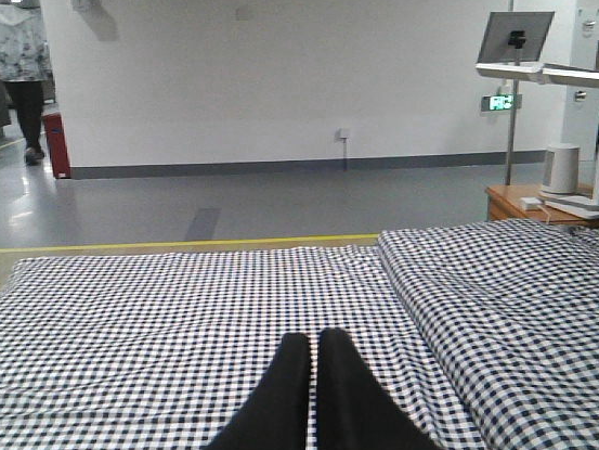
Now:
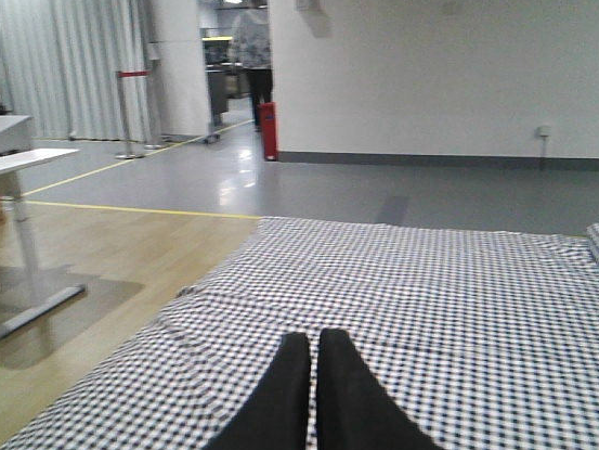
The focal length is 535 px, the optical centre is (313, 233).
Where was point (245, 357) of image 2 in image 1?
out of view
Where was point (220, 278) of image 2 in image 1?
out of view
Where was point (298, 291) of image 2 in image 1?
[50, 361]
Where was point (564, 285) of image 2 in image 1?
[358, 303]
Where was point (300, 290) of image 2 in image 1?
[54, 358]
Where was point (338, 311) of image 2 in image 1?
[101, 383]
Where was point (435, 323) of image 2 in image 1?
[221, 377]
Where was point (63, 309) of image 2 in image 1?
out of view
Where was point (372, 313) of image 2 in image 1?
[144, 378]
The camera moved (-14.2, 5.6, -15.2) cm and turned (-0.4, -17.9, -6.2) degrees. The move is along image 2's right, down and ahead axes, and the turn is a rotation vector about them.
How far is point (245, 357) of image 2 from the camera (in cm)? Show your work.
Match in image 1: out of view, so can't triangulate
Estimated depth: about 100.2 cm
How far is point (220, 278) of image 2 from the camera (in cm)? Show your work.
Match in image 1: out of view, so can't triangulate
Estimated depth: about 136.1 cm
